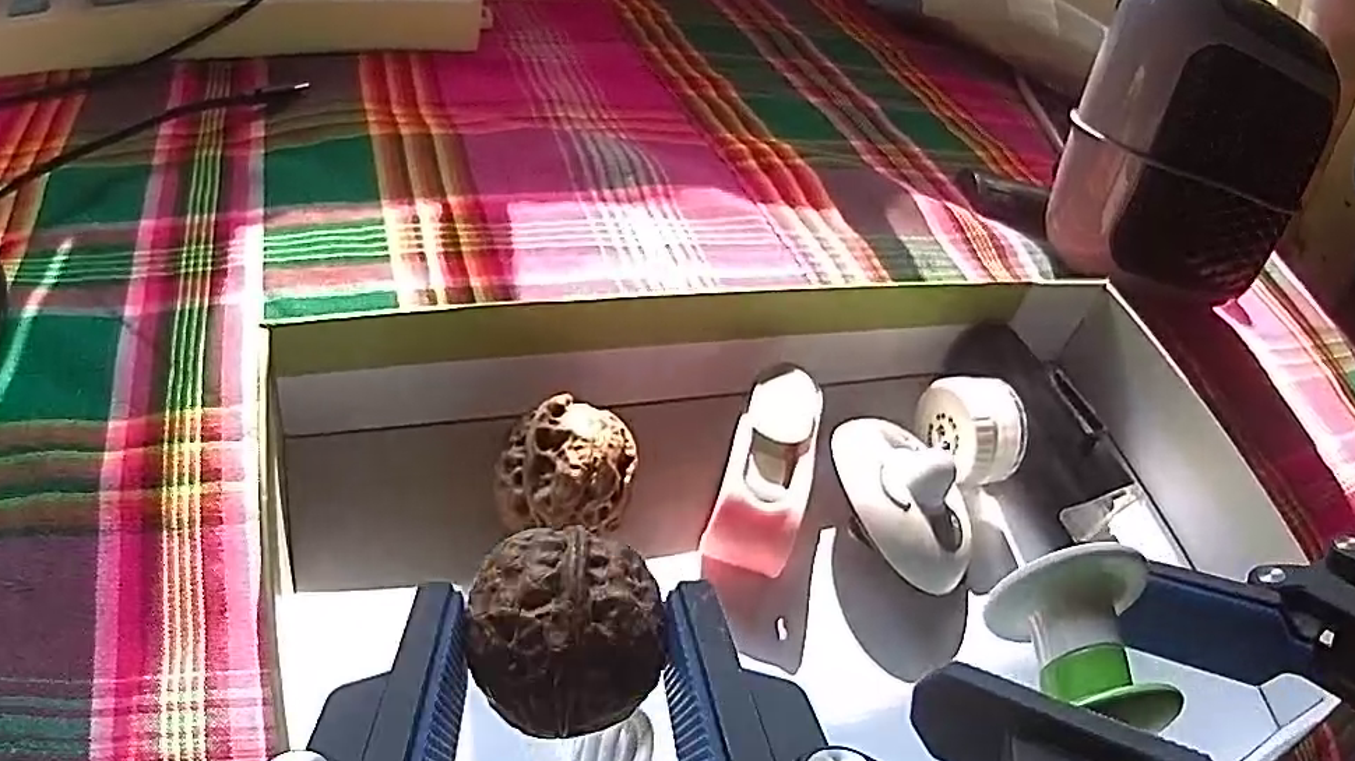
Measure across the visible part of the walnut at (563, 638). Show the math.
Physical span ≈ 2.9 cm
Endpoints: (560, 530), (567, 736)
Apparent span = √((567 − 560)² + (736 − 530)²) = 206 px
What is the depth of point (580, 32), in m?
0.37
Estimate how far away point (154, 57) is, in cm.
29.4
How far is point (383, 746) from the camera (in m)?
0.08
